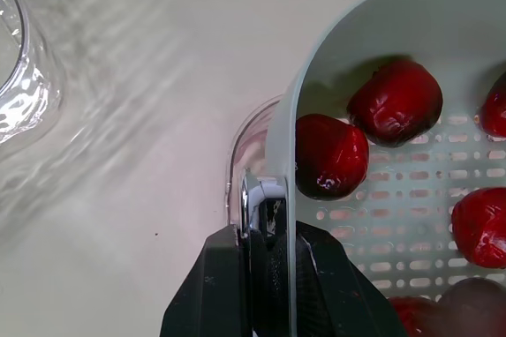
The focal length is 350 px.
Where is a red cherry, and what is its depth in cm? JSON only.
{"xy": [397, 104], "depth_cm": 11.4}
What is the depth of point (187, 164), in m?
0.226
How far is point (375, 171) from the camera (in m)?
0.136
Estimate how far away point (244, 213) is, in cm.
7.8
